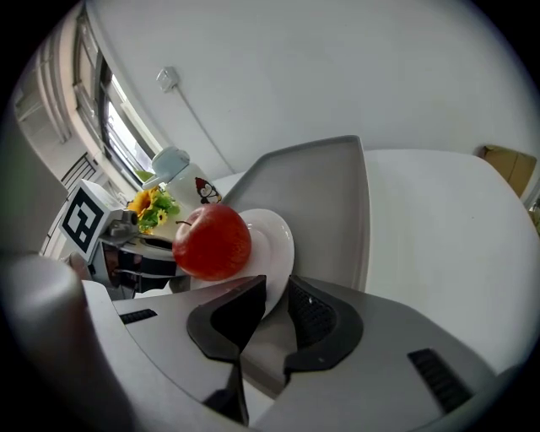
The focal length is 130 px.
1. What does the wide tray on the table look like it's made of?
Possibly plastic or coated metal
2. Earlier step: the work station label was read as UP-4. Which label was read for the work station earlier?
UP-4
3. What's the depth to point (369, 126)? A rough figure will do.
Looks like 0.28 meters.
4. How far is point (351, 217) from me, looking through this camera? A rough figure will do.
The depth is 0.13 meters.
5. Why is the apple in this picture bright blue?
It isn't blue; it's red.
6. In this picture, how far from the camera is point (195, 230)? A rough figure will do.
It's roughly 0.11 meters from the lens.
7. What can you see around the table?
There's an apple, a white plate, a gray tray, yellow flowers, a cardboard box and black gripper fingers on a white table.
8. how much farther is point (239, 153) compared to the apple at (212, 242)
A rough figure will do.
Depth difference is 0.39 meters.
